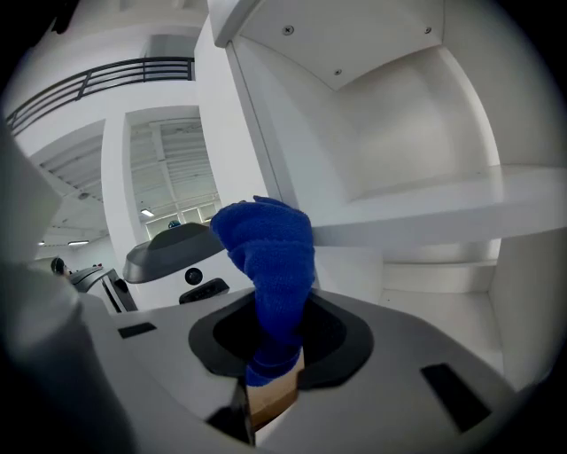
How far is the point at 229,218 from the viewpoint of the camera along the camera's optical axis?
8.5 cm

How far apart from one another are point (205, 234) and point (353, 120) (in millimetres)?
518

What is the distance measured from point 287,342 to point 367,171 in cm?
28.2

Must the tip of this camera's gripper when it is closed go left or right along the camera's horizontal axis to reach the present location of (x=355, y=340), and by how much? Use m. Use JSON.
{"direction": "right", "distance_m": 0.037}

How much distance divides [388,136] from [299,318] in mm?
306

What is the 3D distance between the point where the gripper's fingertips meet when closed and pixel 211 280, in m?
0.39

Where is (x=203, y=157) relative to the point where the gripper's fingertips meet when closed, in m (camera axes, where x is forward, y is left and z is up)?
(2.271, 1.668, 1.449)

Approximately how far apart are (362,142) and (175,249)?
0.56 meters

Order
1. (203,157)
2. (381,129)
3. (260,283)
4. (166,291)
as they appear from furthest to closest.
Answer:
(203,157) → (166,291) → (381,129) → (260,283)

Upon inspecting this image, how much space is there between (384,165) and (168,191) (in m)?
4.23

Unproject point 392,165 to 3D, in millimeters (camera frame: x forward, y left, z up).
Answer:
(195, -202, 109)

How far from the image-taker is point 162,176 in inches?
86.88

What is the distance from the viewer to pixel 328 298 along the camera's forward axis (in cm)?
7.5

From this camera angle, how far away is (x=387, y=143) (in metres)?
0.19

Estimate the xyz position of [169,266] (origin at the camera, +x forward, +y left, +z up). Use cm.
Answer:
(32.3, 34.5, -12.7)

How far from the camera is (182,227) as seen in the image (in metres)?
0.38

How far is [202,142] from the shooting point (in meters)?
1.91

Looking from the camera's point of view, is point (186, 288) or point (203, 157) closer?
point (186, 288)

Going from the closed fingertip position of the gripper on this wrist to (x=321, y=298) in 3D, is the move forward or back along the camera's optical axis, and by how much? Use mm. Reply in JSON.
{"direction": "back", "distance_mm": 31}

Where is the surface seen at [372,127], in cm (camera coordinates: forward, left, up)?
(19.4, -16.9, 18.5)

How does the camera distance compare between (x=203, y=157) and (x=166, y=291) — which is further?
(x=203, y=157)

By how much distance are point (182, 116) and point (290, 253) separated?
1.88 m

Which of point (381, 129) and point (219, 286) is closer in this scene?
point (381, 129)

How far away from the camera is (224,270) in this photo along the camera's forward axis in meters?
0.43

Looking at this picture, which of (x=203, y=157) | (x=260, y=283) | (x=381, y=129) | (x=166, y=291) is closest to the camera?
(x=260, y=283)

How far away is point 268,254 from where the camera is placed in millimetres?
75

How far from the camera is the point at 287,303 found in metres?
0.07
